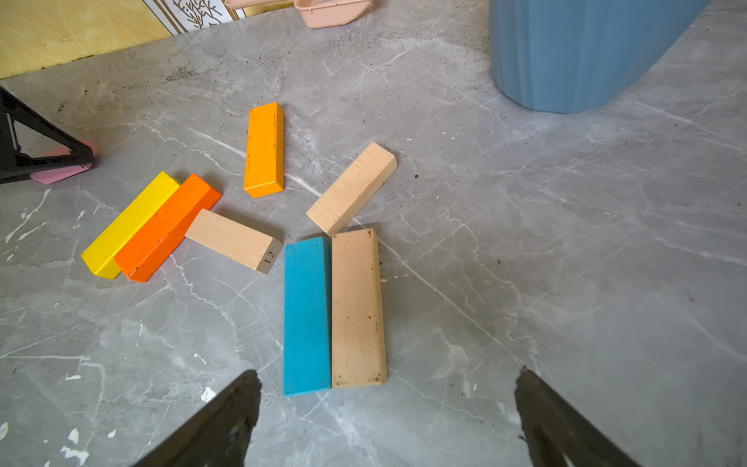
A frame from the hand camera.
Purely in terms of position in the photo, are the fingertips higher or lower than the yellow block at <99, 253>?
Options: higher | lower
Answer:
lower
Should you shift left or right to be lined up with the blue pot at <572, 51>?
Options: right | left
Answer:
right
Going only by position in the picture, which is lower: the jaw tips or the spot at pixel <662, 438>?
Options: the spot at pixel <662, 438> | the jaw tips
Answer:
the spot at pixel <662, 438>
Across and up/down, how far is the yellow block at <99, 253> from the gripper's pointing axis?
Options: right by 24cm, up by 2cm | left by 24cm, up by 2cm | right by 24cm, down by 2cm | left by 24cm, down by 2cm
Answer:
left by 24cm, down by 2cm
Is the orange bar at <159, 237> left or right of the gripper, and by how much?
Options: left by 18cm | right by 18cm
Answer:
left by 18cm
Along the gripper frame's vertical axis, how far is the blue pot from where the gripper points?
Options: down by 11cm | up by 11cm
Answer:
up by 11cm
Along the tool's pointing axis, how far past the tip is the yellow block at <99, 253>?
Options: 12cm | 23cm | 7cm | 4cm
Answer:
12cm
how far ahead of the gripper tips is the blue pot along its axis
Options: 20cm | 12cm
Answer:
12cm
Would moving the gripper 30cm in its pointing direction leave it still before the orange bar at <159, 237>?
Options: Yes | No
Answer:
No
